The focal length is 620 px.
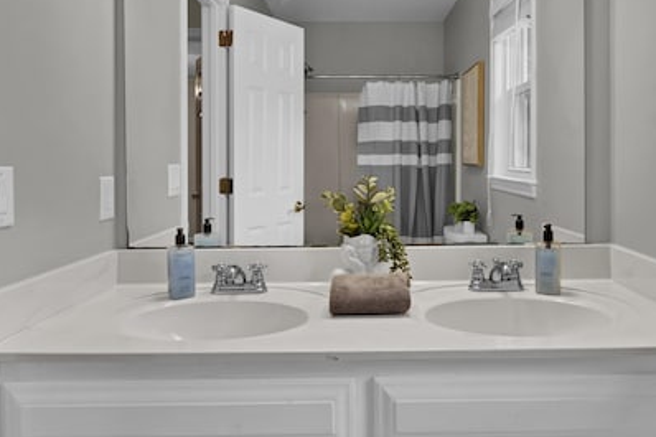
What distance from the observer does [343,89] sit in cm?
181

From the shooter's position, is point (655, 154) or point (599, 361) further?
point (655, 154)

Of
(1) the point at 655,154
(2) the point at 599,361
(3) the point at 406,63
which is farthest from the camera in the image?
(3) the point at 406,63

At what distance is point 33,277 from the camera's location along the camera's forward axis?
140 cm

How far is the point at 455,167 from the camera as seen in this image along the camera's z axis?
1.81 metres

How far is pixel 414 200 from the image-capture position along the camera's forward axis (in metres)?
1.84

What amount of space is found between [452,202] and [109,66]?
1070 mm

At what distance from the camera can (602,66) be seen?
1.77 m

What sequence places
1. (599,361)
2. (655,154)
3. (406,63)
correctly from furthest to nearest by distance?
(406,63)
(655,154)
(599,361)

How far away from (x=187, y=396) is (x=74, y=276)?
1.80ft

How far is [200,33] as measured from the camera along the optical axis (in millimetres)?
1855

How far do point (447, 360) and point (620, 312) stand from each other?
1.72 ft

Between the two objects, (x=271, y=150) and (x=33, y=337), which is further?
(x=271, y=150)

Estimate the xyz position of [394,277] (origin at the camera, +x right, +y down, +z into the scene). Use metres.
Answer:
(0.16, 0.14, 1.51)

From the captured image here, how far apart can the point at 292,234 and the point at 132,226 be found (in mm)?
469

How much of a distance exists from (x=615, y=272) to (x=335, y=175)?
0.86 metres

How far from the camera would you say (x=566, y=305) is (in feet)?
5.27

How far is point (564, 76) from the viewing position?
1.77 metres

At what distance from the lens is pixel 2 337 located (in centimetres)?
128

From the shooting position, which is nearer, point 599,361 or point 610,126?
point 599,361

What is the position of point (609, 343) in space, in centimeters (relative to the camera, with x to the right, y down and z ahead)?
(55, 24, 121)

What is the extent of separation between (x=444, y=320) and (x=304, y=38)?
903mm

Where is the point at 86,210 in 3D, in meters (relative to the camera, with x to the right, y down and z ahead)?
(-0.63, -0.02, 1.68)
